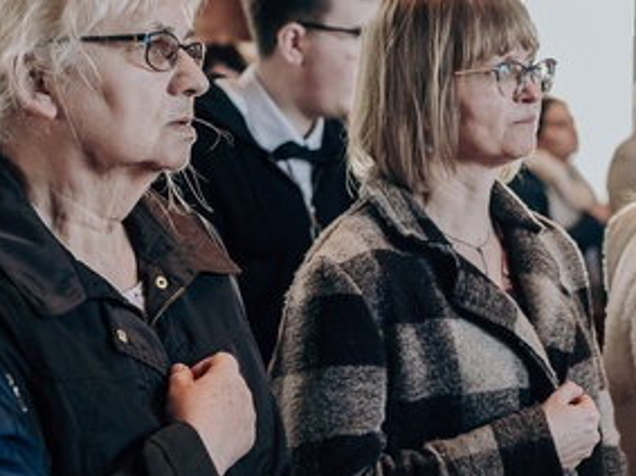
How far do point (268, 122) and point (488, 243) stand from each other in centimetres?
84

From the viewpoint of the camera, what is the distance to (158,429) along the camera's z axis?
6.52 feet

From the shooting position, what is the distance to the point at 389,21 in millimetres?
2587

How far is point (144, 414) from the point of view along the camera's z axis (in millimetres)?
1995

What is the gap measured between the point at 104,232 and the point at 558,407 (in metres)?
0.65

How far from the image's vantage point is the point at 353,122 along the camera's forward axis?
2.62 m

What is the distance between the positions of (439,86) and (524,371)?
0.39 meters

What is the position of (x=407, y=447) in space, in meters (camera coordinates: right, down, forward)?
(0.11, 0.26, 2.42)

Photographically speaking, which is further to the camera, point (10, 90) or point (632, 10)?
point (632, 10)

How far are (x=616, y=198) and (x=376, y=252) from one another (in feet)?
13.1

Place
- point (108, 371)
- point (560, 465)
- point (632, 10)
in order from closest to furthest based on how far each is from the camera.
1. point (108, 371)
2. point (560, 465)
3. point (632, 10)

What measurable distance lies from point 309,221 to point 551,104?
5271 mm

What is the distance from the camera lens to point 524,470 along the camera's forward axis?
7.84 feet

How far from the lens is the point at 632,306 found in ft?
9.36

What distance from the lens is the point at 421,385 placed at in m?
2.43

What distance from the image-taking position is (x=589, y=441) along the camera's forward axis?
2436 millimetres

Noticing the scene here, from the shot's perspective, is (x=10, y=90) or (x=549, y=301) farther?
(x=549, y=301)

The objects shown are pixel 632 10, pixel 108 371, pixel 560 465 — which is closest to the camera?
pixel 108 371

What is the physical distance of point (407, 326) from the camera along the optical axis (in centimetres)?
243

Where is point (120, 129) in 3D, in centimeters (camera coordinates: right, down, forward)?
(-21, -12, 209)

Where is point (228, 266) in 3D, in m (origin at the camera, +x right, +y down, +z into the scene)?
(-0.10, 0.03, 2.21)

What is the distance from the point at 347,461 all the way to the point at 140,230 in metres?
0.40
